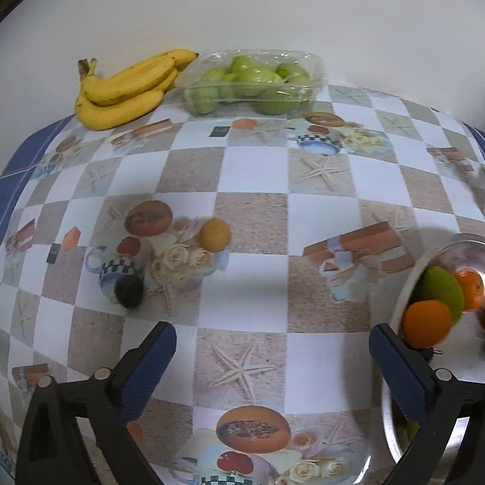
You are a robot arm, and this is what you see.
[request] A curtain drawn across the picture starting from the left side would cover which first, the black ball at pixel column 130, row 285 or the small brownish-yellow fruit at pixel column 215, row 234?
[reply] The black ball
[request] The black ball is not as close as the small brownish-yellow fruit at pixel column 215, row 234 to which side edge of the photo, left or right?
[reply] Right
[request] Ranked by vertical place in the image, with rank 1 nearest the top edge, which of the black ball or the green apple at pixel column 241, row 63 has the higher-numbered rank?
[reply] The black ball
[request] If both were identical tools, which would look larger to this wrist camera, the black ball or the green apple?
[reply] The black ball
